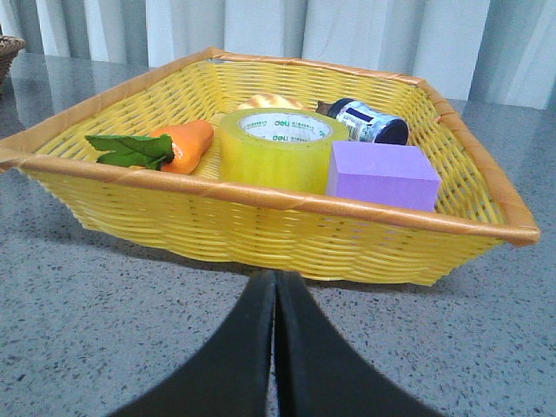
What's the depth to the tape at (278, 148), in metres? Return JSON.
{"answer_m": 0.318}
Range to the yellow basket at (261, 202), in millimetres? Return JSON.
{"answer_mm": 217}
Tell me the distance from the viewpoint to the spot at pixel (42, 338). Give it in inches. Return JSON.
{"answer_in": 8.9}
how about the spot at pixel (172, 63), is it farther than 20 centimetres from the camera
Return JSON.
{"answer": true}
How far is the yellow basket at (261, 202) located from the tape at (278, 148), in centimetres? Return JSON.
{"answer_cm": 10.9}
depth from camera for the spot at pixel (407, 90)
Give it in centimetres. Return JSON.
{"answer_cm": 54.1}
